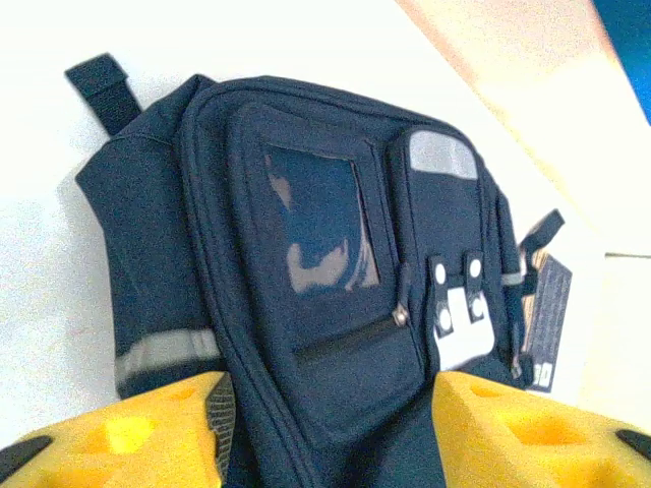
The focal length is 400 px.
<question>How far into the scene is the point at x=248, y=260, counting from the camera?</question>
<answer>17.9 centimetres</answer>
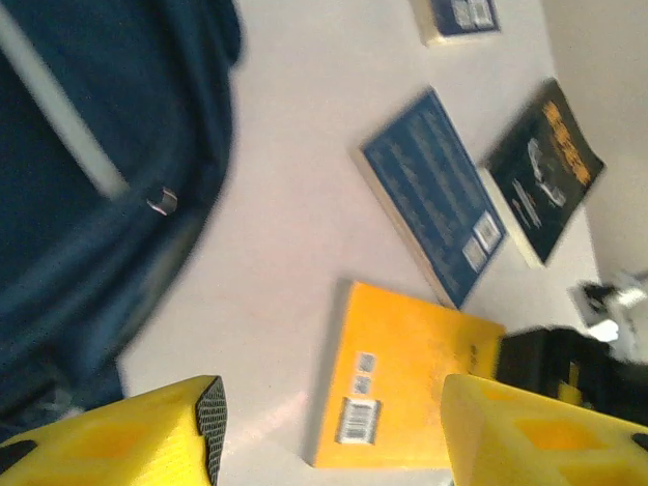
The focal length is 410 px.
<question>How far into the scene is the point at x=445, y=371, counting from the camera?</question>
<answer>37.3 centimetres</answer>
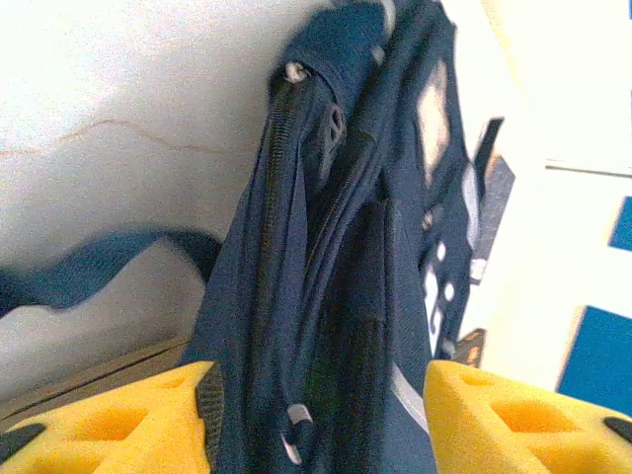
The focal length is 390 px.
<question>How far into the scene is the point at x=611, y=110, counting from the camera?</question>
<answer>53.0 centimetres</answer>
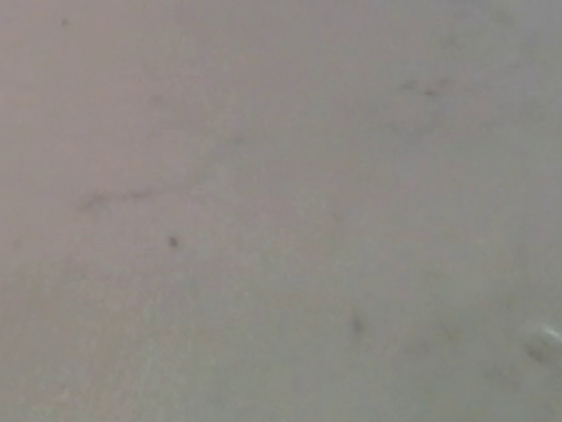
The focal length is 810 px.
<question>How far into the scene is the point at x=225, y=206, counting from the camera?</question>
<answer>6.8 centimetres</answer>
